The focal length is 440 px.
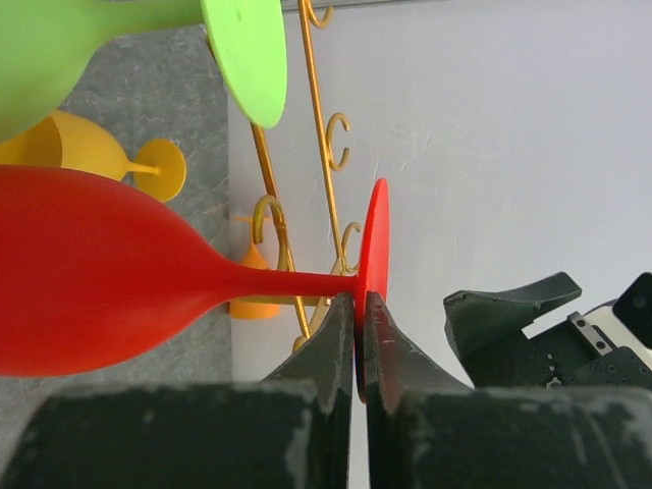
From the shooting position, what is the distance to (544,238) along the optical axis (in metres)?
0.64

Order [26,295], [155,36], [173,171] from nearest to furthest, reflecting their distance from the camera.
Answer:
[26,295] < [173,171] < [155,36]

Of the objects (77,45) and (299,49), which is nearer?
(77,45)

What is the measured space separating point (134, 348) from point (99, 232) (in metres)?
0.04

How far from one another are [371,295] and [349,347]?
0.04m

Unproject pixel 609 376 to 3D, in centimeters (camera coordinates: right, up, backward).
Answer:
(18.2, -8.5, -26.4)

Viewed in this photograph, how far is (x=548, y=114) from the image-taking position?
0.62 metres

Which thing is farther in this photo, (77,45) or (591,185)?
(591,185)

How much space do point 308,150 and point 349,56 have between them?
6.48 inches

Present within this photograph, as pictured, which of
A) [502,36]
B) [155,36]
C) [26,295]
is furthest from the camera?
[502,36]

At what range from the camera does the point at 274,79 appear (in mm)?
158

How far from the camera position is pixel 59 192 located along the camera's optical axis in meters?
0.14

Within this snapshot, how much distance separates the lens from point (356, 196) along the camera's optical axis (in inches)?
28.79

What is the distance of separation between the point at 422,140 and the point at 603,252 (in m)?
0.32

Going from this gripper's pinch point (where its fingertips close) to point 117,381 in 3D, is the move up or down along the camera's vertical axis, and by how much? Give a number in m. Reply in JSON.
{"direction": "down", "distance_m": 0.147}

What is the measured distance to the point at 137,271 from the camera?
0.441ft

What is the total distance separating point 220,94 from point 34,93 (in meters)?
0.61

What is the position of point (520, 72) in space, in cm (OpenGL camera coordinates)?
(28.8, 25.5, -62.6)

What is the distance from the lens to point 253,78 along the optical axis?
13.7cm

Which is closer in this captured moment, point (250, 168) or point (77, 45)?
point (77, 45)

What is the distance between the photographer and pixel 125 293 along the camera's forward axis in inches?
5.25

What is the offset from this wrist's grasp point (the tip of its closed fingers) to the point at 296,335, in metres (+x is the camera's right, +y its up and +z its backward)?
(-0.063, -0.146, -0.656)

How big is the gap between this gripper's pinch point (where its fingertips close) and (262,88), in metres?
0.08

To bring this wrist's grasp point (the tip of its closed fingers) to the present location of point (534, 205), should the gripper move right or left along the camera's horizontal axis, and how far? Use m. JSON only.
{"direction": "right", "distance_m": 0.303}

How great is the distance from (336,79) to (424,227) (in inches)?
11.04

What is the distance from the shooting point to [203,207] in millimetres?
698

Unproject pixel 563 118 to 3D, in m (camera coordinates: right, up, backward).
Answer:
(0.349, 0.185, -0.612)
